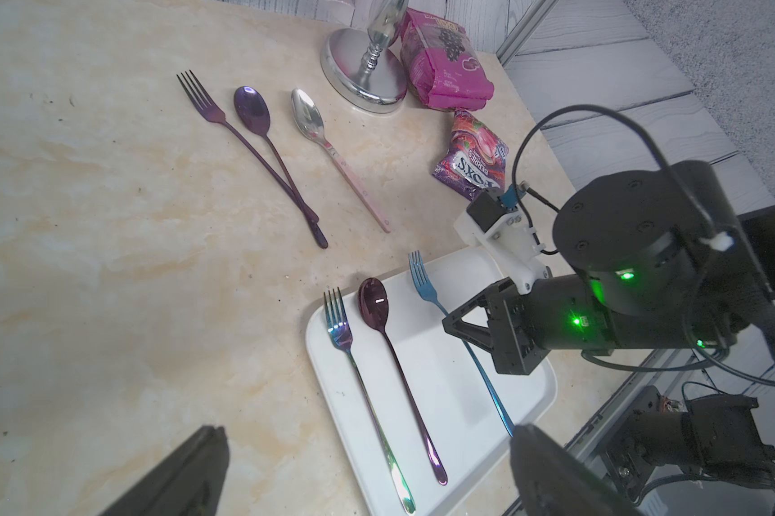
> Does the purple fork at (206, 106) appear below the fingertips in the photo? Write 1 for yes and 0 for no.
0
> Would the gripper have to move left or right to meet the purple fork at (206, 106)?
left
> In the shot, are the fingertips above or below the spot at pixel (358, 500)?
above
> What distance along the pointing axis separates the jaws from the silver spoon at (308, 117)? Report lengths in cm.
35 cm
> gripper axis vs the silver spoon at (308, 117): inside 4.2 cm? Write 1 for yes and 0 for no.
0
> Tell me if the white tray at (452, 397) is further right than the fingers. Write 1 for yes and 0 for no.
1
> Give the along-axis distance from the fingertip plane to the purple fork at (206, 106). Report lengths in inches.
12 in
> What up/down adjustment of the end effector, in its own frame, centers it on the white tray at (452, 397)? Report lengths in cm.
down 19 cm
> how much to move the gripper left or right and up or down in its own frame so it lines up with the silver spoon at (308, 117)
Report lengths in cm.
left 6 cm, up 6 cm
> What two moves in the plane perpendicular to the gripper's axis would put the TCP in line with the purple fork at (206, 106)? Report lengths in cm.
left 16 cm, up 7 cm
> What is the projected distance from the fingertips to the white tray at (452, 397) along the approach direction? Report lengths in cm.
17 cm
